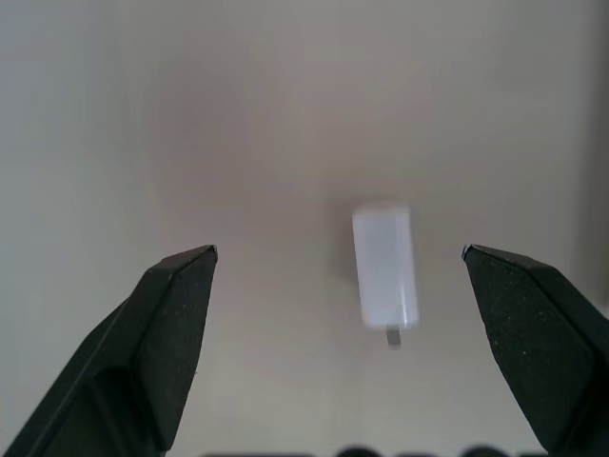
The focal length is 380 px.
Tell me whether the small white plastic cube-like charger at [385, 268] is closer to the camera than pixel [535, 286].
(A) Yes (B) No
Answer: B
Which sits in front relative to the camera, pixel [560, 355] or pixel [386, 276]?
(A) pixel [560, 355] (B) pixel [386, 276]
Answer: A
What's the distance to pixel [179, 387] from the camera position?
(A) 7 centimeters (B) 4 centimeters
Answer: A
At what distance from the camera does pixel [367, 289] appear?
(A) 14 centimeters (B) 7 centimeters
Answer: A
What's the range from the camera to pixel [583, 319]?
(A) 10 centimeters (B) 15 centimeters (C) 6 centimeters
Answer: C
Depth to pixel [175, 365], please.
(A) 3 centimeters (B) 7 centimeters
Answer: B
From the small white plastic cube-like charger at [385, 268], how far is pixel [175, 365]?
(A) 15 centimeters (B) 24 centimeters (C) 9 centimeters
Answer: C
